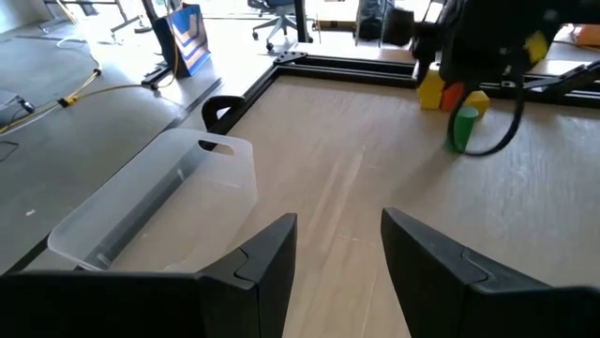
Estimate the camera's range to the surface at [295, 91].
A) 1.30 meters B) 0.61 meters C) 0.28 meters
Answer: B
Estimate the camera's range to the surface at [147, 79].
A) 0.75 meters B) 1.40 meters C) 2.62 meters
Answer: C
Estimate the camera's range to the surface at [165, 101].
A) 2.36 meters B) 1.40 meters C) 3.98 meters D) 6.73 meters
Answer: A
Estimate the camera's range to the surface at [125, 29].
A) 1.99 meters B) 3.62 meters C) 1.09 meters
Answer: B
